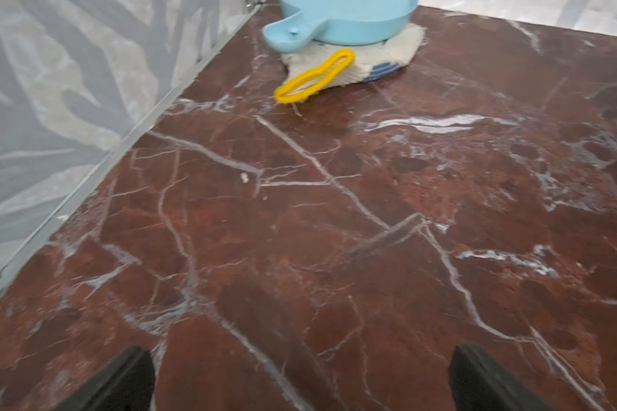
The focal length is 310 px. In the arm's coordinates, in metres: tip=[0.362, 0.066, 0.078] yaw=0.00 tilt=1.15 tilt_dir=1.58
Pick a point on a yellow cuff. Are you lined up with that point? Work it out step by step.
Yellow cuff: at (315, 76)
Spot straight below the gripper: (304, 395)
Error right in the image: about 0.012 m
Error up in the image: about 0.200 m
Image right, in the arm's axes = (cos(yaw), sin(yaw)) = (cos(0.00), sin(0.00)) = (1.000, 0.000)
Image up, in the arm's axes = (-sin(yaw), cos(yaw)) = (0.000, 1.000)
Move = error right * image right + error up * image up = 0.012 * (1.000, 0.000) + 0.200 * (0.000, 1.000) = (0.012, 0.200) m
New position = tip + move = (0.362, 0.066) + (0.012, 0.200) = (0.374, 0.266) m
Length of the move = sqrt(0.012^2 + 0.200^2) = 0.200 m
Lined up (within 0.02 m)? 0.200 >= 0.02, so no
